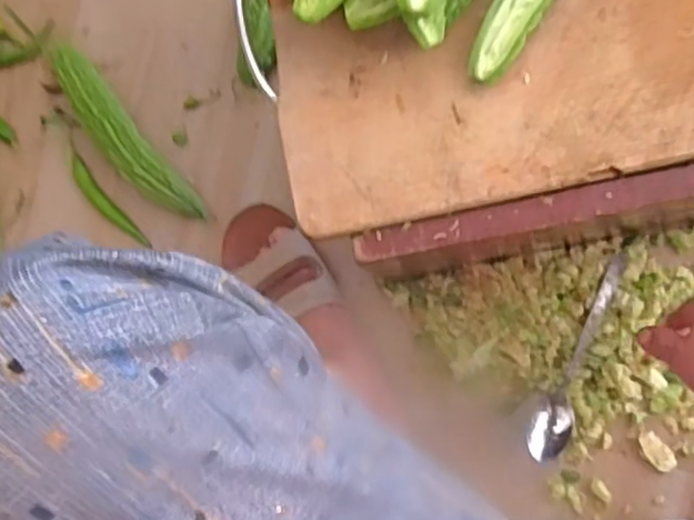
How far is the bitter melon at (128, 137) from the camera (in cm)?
72.7
